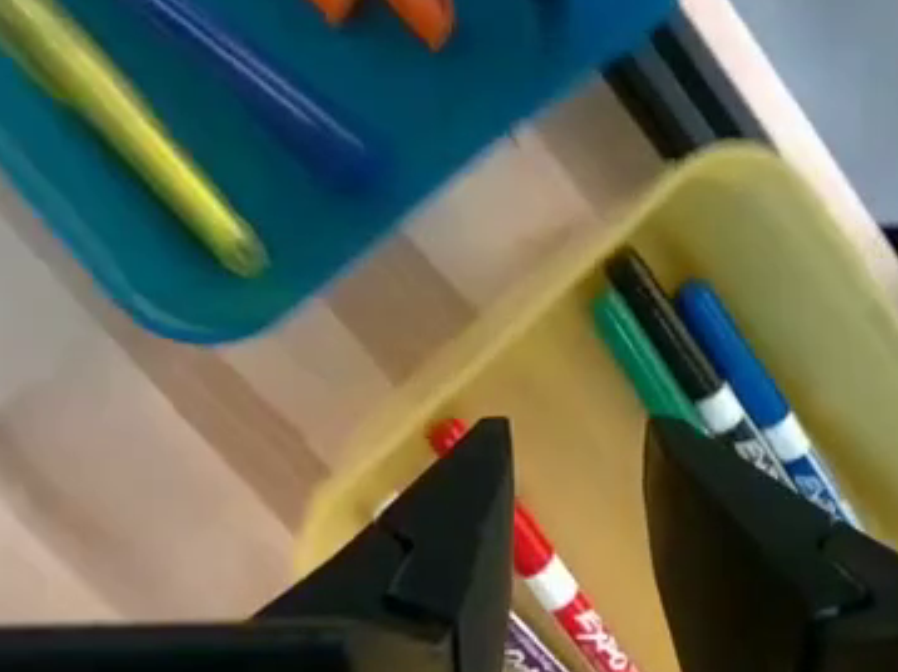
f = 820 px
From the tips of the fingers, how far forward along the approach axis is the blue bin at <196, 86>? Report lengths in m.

Approx. 0.105 meters

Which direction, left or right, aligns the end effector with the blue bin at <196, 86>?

Left

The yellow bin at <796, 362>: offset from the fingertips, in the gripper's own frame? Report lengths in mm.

68 millimeters to the right, 36 millimeters down, 107 millimeters forward

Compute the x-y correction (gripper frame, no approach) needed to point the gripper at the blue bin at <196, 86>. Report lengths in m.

0.085 meters to the left, 0.037 meters up

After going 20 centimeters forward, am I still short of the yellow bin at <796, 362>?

No

